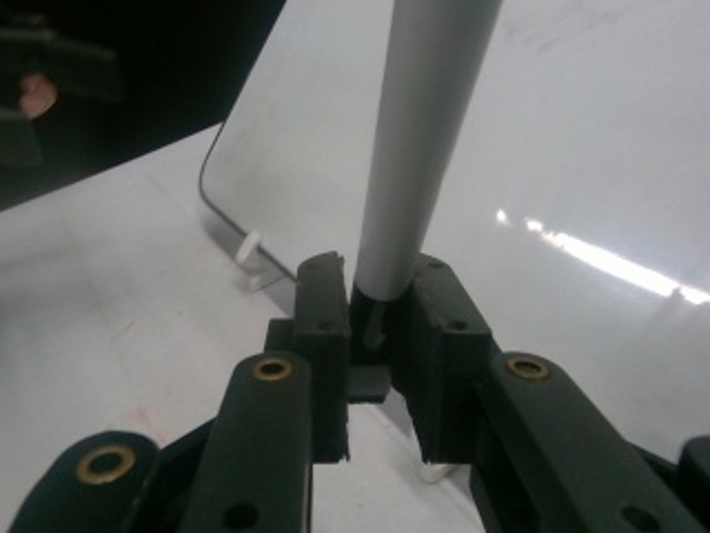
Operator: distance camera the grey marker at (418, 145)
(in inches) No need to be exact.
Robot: Maybe 3 inches.
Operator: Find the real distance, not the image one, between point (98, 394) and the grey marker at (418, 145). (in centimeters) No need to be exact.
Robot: Estimated: 27 centimeters.
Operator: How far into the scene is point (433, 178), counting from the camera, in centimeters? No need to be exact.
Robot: The camera is 7 centimeters from point (433, 178).
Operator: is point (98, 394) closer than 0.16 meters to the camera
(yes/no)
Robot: No.
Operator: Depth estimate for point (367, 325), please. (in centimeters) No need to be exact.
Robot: Roughly 9 centimeters.
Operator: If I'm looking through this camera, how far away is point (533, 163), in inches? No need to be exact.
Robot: 8 inches, roughly.
